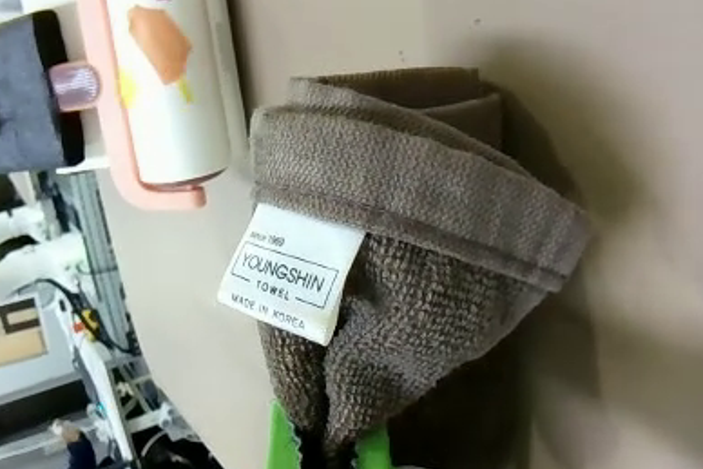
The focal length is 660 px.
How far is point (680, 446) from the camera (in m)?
0.150
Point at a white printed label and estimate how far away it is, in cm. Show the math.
Position in the image: (294, 272)
Opposite edges: (272, 325), (306, 216)
Apparent size = √((306 - 272)² + (325 - 216)²) = 114 px
Physical size ≈ 2.1 cm
Depth = focal length · physical size / apparent size = 660 · 2.1 / 114 = 12.2 cm
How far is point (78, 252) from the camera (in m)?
2.017
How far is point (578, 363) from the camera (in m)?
0.179
